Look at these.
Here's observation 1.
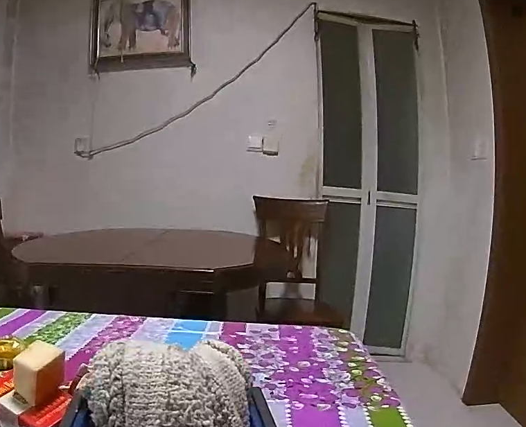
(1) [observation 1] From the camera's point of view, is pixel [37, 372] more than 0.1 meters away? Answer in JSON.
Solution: {"value": true}
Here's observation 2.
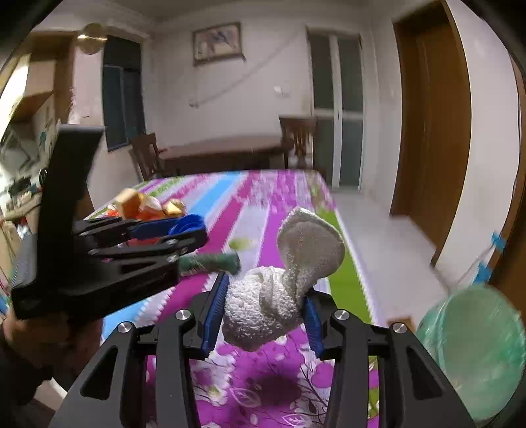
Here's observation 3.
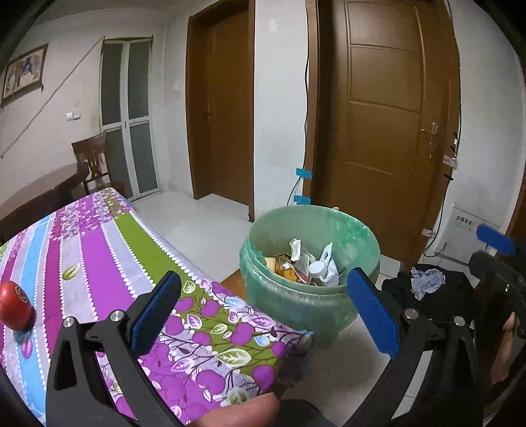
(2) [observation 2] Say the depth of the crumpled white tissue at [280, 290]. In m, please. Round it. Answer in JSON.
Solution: {"value_m": 0.1}
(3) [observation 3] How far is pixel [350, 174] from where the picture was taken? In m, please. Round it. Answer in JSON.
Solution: {"value_m": 1.3}
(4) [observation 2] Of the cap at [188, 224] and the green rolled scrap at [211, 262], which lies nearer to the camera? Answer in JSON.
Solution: {"value": "cap"}
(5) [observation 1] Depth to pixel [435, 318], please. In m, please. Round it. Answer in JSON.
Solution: {"value_m": 2.5}
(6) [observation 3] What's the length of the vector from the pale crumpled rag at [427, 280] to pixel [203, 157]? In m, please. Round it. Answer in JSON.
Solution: {"value_m": 2.3}
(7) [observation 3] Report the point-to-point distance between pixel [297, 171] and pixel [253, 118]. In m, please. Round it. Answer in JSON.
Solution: {"value_m": 0.5}
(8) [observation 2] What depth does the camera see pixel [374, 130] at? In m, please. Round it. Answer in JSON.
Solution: {"value_m": 2.0}
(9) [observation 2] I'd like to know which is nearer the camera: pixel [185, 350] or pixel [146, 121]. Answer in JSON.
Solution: {"value": "pixel [185, 350]"}
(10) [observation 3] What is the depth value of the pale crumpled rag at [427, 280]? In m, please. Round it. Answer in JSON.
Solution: {"value_m": 0.8}
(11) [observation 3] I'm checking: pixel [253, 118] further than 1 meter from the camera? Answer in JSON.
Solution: {"value": true}
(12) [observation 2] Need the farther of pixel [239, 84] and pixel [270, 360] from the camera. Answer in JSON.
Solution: {"value": "pixel [239, 84]"}
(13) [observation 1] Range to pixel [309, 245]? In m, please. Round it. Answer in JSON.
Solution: {"value_m": 2.4}
